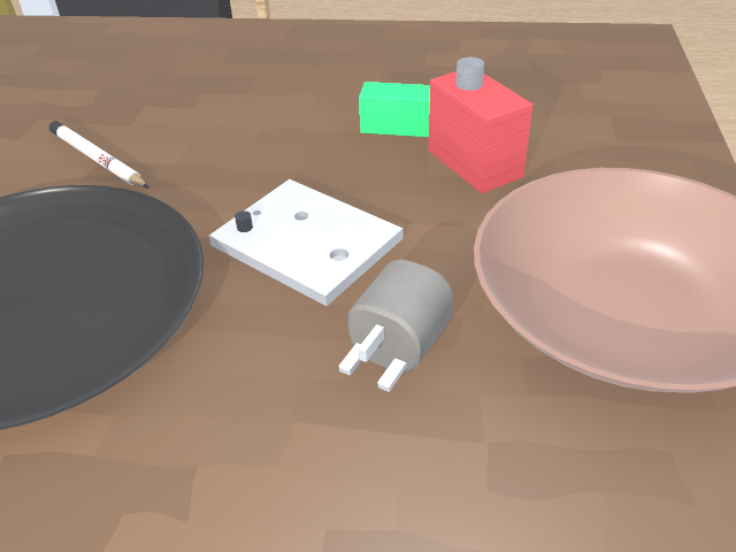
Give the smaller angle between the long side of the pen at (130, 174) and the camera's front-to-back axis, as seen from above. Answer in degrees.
roughly 45 deg

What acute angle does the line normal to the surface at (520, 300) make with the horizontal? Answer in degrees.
roughly 55 deg

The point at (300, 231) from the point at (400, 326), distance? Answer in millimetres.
roughly 127 mm

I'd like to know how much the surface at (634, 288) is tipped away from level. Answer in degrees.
roughly 0 deg

